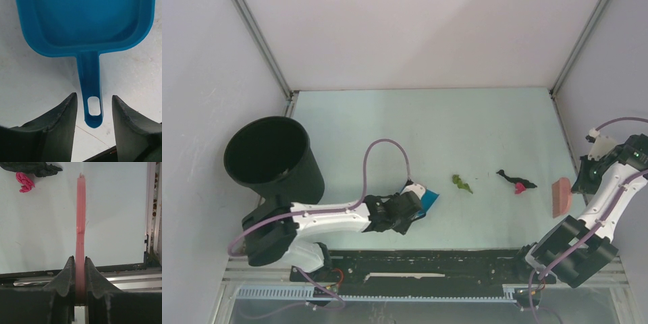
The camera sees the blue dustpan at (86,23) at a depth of 14.6 centimeters.
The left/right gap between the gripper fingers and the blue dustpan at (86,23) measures 0.7 centimeters to the left.
